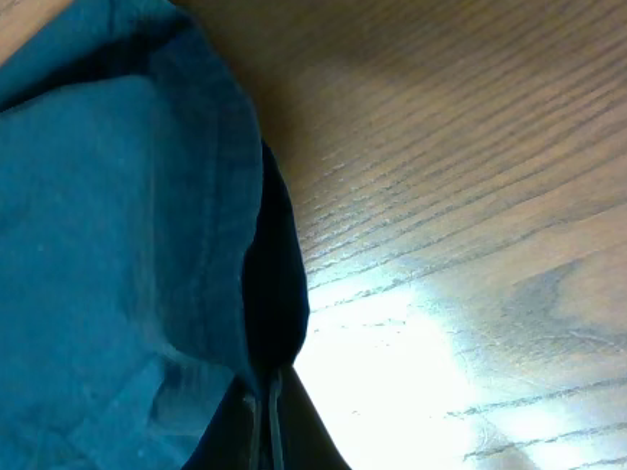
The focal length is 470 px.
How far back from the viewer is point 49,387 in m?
0.26

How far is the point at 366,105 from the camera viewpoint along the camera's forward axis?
0.20 m

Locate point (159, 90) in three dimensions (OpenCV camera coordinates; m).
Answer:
(-0.072, -0.067, 0.210)

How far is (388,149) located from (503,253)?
0.07 m

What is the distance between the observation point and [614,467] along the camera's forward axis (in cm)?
21.7

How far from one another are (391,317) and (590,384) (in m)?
0.09

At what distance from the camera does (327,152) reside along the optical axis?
0.679 ft

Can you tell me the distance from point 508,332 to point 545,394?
3.2 centimetres

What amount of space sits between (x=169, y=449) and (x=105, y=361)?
0.06 meters

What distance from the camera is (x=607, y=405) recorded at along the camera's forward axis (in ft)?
0.69

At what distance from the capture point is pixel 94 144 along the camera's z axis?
0.22 m

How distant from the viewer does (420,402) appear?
0.23 meters

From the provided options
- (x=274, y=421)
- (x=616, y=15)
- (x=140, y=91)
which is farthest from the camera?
(x=140, y=91)

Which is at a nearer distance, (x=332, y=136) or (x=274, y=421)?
(x=274, y=421)

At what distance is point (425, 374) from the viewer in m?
0.22

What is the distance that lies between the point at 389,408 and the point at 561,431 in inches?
2.88

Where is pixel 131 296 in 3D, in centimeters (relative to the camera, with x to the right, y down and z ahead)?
(-9.6, 3.2, 23.8)

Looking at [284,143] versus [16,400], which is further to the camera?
[16,400]

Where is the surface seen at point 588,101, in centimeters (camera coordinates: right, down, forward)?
(10.3, -5.0, 18.7)

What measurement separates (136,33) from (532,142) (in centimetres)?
17.9

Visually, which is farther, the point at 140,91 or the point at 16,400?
the point at 16,400

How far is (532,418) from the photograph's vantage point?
0.22 metres

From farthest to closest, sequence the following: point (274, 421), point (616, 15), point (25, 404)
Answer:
point (25, 404)
point (616, 15)
point (274, 421)
